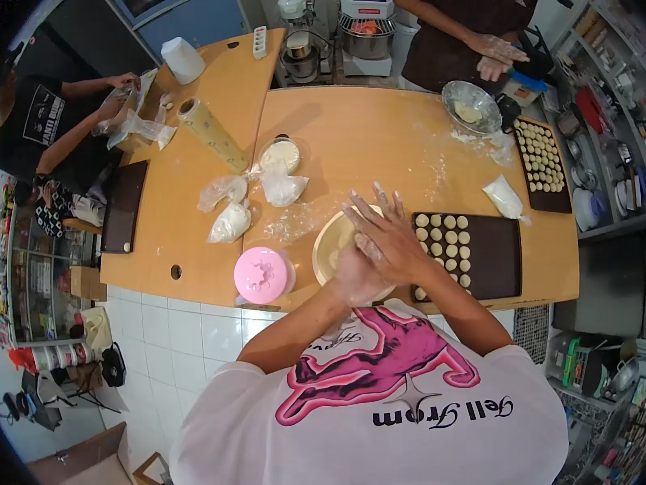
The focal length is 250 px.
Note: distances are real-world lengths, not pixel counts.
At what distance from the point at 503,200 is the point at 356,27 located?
1.289 metres

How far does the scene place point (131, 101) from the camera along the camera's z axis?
0.579 meters

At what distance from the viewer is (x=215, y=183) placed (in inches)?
27.13

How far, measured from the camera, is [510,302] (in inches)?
22.41

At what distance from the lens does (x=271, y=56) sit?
0.790 meters

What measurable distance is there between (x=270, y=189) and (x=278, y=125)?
0.917ft

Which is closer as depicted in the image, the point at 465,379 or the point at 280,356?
the point at 465,379

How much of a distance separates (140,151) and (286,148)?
0.668 m

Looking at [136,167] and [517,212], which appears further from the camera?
[136,167]

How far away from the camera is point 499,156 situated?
2.053 ft

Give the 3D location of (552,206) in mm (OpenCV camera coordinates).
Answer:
(782, -125, 570)

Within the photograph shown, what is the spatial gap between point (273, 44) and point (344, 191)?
78.1 centimetres

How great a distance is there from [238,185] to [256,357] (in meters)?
0.488

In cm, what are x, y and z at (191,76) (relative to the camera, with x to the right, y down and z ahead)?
(-57.9, -71.4, 78.4)

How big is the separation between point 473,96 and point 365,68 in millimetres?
1039

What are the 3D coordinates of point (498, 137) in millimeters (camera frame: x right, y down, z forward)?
(568, -350, 610)

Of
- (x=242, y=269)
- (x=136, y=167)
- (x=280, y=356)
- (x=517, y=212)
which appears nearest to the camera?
(x=280, y=356)

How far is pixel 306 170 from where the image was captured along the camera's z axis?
69.4 centimetres

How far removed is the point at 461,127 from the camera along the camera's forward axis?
65.7 centimetres

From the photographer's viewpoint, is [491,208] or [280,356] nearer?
[280,356]

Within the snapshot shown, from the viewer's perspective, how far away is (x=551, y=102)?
3.522 feet

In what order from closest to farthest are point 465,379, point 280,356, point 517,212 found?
point 465,379
point 280,356
point 517,212

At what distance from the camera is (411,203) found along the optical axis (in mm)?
638
